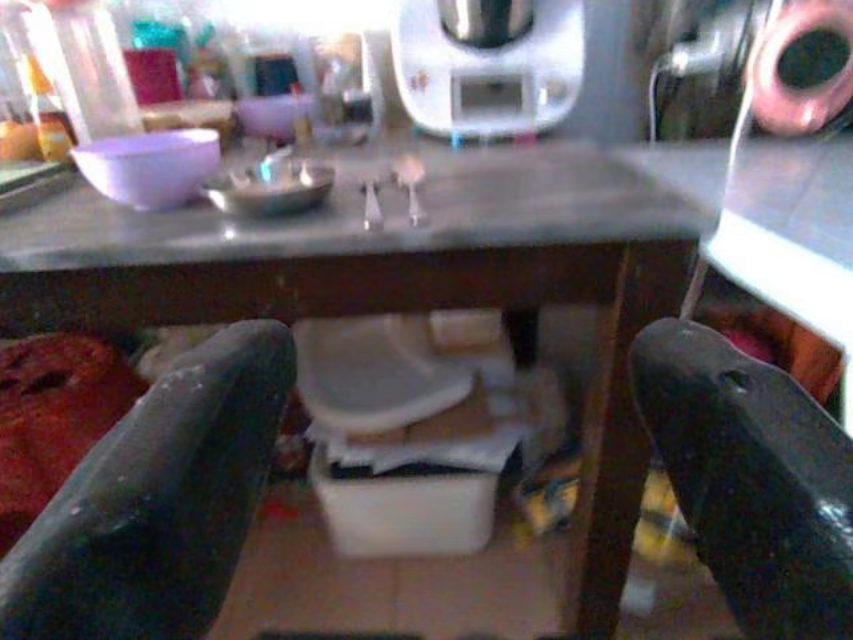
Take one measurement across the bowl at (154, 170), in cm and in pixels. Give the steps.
Physical size ~ 13.1 cm
Edge pixels: (86, 178), (218, 164)
Size in the image = sqrt((218 - 86)**2 + (178 - 164)**2) = 133 px
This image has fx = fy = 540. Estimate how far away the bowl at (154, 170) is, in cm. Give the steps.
Depth = focal length * physical size / size in the image = 540 * 13.1 / 133 = 53.2 cm
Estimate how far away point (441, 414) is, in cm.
89.7
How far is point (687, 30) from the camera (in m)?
0.841
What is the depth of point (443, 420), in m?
0.891
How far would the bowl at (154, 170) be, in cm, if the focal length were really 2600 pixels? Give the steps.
Depth = focal length * physical size / size in the image = 2600 * 13.1 / 133 = 256.1 cm
